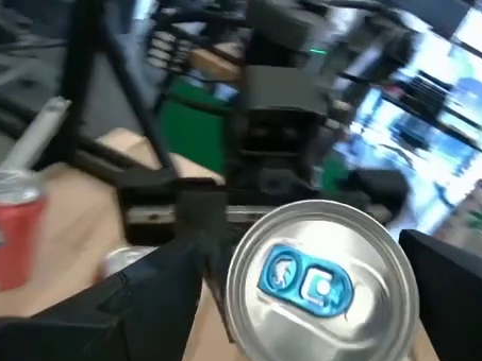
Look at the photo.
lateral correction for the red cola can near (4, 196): left
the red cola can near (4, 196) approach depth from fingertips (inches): 7.4
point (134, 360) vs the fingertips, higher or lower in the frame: lower
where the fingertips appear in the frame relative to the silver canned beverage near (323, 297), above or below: above
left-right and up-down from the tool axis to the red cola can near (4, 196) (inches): left by 10.1, then down by 2.4
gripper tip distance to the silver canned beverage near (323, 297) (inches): 0.8
